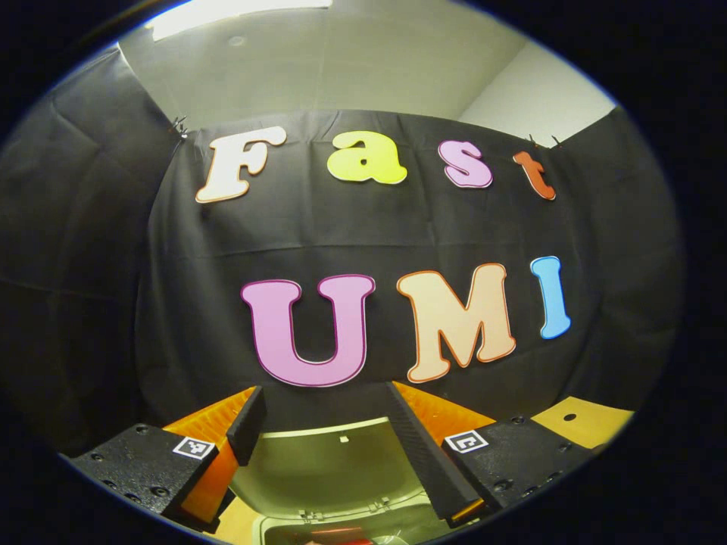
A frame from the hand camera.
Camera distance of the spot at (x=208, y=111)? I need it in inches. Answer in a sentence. The spot at (x=208, y=111) lies at roughly 46.5 inches from the camera.
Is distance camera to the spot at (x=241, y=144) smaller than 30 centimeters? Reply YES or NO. NO
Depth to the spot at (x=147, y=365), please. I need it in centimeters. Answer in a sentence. The range from the camera to the spot at (x=147, y=365) is 40.9 centimeters.
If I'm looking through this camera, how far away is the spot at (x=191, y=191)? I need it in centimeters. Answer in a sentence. From the viewpoint of this photo, the spot at (x=191, y=191) is 54.2 centimeters away.
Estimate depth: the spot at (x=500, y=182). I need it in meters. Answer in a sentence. The camera sees the spot at (x=500, y=182) at a depth of 0.675 meters.
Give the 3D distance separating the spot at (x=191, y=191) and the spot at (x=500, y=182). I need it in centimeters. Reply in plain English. Straight-line distance, the spot at (x=191, y=191) to the spot at (x=500, y=182): 98.3 centimeters.
